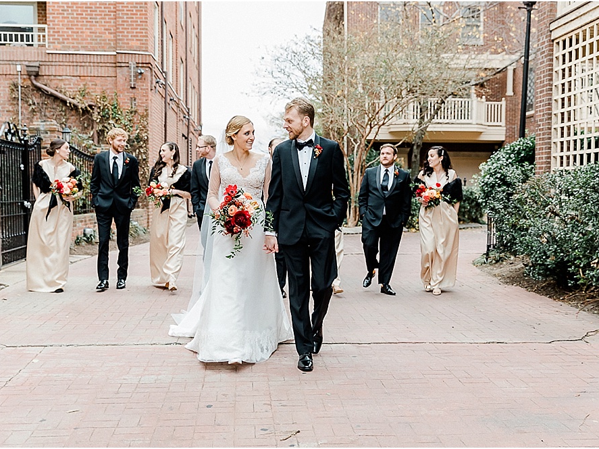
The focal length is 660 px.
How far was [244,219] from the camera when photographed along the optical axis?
5.58 meters

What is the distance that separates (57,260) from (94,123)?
437 inches

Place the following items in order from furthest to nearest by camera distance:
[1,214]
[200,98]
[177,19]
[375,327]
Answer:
[200,98] → [177,19] → [1,214] → [375,327]

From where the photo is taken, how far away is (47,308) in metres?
8.13

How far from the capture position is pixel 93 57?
1956cm

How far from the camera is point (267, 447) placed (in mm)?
3882

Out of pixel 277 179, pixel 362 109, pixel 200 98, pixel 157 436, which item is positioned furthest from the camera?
pixel 200 98

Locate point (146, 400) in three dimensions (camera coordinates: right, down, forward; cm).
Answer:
(-109, 125, 472)

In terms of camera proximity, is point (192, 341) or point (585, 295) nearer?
point (192, 341)

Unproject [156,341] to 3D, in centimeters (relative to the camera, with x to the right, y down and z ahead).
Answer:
(-140, 115, 649)

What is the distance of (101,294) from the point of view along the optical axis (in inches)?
359

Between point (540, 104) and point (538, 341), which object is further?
point (540, 104)

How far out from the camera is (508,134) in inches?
1193

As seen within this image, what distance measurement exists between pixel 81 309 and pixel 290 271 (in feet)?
11.6

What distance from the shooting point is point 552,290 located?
31.2ft

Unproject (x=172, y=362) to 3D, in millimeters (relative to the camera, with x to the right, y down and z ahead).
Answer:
(-1097, 1196, 5712)

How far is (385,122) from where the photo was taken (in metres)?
24.4

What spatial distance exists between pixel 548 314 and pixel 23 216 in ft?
31.6

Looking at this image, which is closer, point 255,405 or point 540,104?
point 255,405

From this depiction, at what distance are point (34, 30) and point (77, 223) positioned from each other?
27.0 feet

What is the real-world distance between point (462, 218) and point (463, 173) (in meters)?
7.56

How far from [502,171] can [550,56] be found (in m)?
2.76

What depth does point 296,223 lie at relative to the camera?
218 inches
